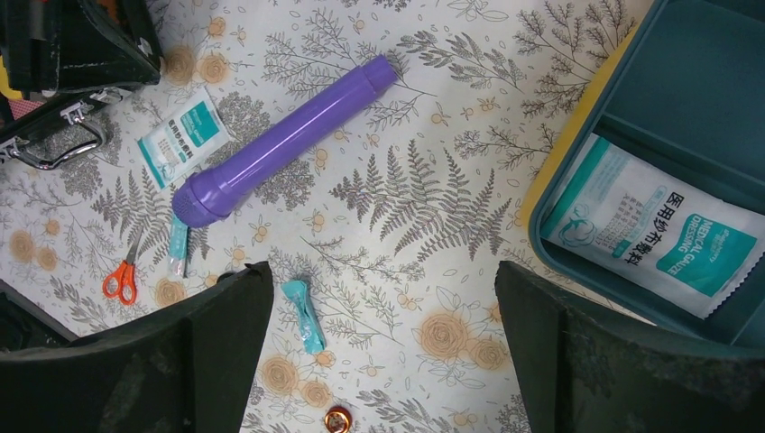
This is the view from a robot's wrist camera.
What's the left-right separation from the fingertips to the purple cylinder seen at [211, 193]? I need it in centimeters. left: 15.3 cm
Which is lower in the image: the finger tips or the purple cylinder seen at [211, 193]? the finger tips
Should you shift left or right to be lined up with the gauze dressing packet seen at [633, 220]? right
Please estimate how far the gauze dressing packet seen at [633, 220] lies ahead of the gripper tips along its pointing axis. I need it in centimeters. 4.4 cm
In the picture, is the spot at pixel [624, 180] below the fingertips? no
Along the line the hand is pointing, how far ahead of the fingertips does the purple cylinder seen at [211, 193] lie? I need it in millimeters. 156 mm
